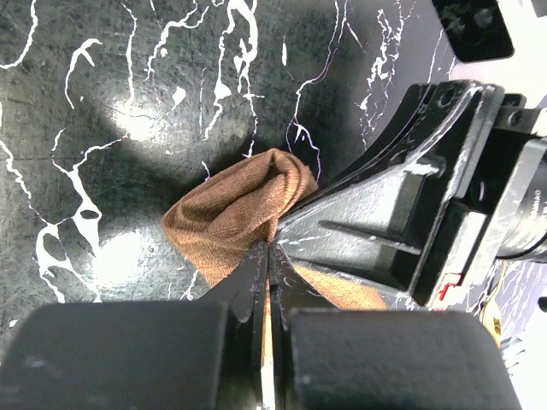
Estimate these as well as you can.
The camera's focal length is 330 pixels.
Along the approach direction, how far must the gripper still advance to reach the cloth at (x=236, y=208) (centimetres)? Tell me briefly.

Around 1.6 centimeters forward.

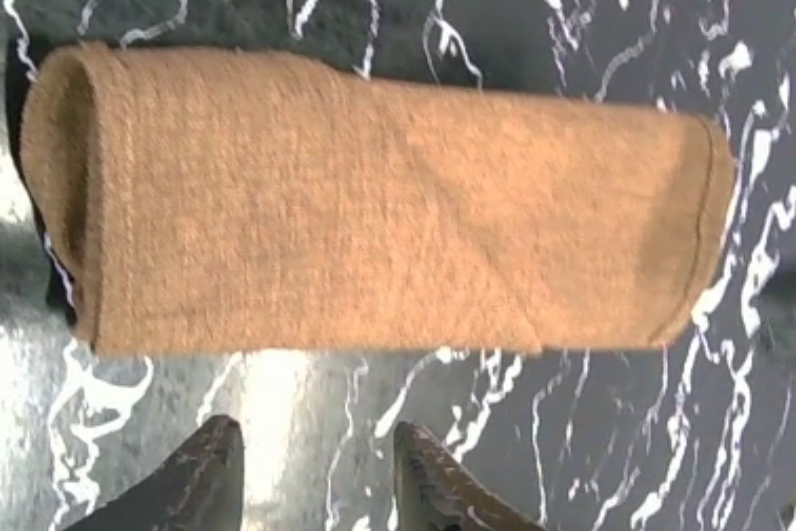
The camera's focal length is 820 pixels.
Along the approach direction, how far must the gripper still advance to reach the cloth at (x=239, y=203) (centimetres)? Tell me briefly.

Around 7.7 centimeters forward.

